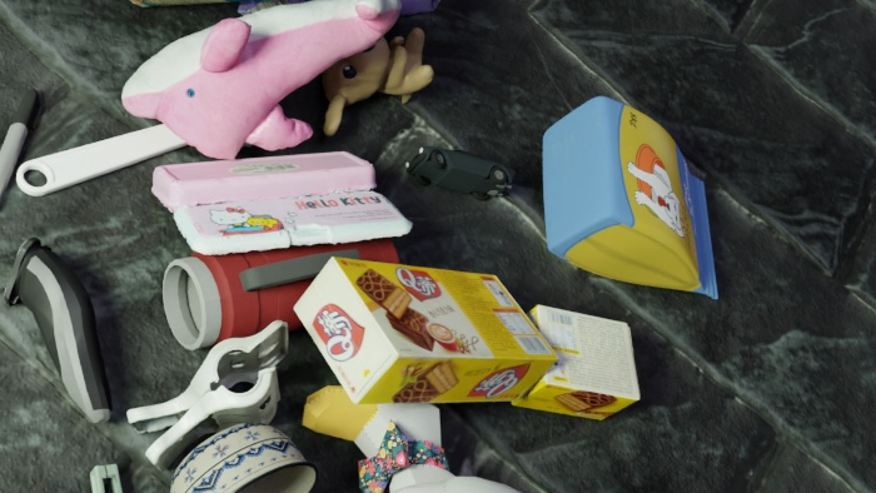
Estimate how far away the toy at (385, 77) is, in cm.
114.8
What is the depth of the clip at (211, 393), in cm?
90.9
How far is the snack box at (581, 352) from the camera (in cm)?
109.2
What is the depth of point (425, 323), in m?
0.95
